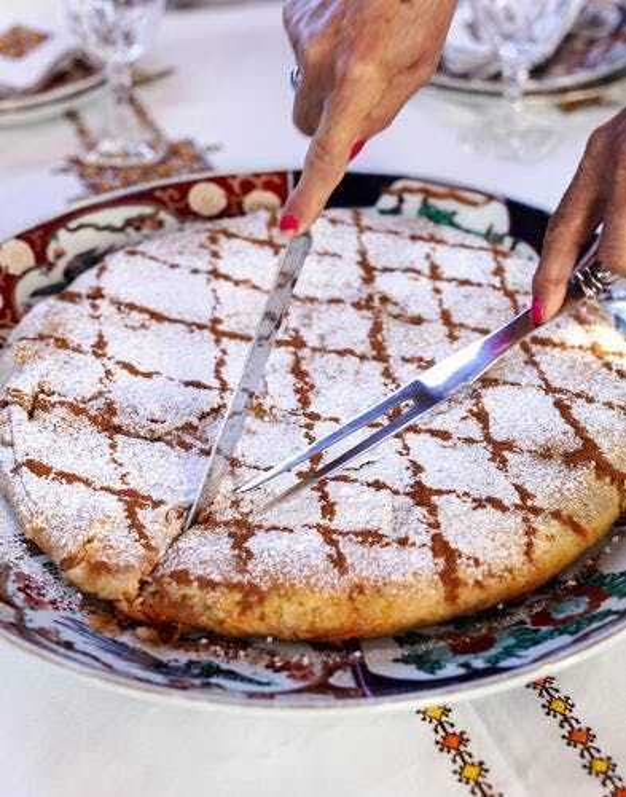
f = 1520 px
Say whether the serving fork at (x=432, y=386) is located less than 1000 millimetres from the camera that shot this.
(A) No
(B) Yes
B
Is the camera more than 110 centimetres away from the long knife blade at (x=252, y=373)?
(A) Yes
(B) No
B
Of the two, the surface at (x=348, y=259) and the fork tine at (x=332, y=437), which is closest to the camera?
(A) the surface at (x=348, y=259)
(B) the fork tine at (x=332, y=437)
B
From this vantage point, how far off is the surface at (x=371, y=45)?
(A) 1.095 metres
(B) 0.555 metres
B
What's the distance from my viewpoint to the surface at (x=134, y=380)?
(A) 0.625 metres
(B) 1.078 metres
A
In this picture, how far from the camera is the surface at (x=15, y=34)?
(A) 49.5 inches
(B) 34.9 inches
B
